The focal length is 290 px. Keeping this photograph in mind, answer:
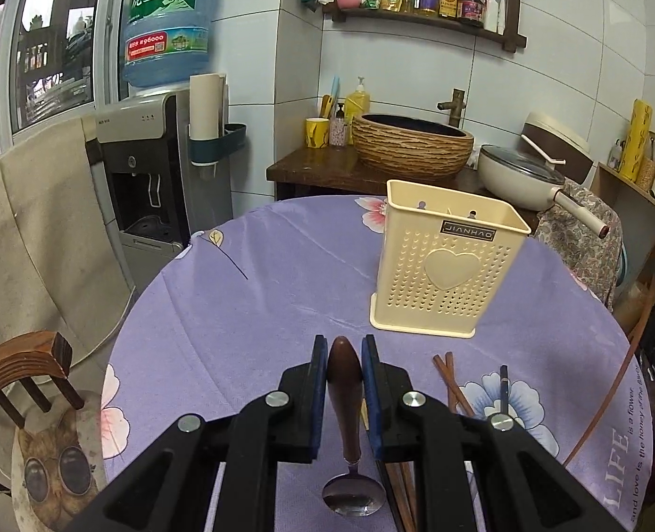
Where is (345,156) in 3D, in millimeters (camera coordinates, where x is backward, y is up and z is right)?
(-908, 360, 58)

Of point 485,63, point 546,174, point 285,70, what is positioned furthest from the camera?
point 485,63

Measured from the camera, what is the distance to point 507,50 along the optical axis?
70.0cm

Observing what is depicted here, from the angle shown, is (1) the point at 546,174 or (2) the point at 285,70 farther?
(2) the point at 285,70

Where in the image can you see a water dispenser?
(154, 170)

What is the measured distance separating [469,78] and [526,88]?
0.244m

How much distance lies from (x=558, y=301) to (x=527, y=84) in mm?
966

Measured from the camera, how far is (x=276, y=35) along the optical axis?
1.987 ft

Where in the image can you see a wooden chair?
(17, 373)

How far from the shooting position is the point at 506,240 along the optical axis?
9.13 inches

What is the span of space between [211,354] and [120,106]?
2.348 ft

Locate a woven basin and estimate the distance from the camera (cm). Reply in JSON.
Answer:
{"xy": [411, 145], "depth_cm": 67.9}

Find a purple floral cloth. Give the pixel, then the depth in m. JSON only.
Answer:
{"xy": [258, 284], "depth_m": 0.377}

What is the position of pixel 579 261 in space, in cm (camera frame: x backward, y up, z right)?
(-64.7, 1.5, 78.0)

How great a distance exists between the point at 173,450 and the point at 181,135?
0.738 meters

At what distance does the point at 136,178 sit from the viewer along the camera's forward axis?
681 millimetres

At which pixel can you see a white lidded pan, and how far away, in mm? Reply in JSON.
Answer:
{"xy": [521, 175], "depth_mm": 597}

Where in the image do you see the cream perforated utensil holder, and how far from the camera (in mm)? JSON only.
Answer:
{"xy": [442, 265], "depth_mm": 261}

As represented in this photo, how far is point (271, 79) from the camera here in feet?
2.268

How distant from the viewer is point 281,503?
16.9 centimetres

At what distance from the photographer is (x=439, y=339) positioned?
1.032 feet

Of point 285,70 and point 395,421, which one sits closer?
point 395,421

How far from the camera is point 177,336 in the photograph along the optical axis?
29.6 cm
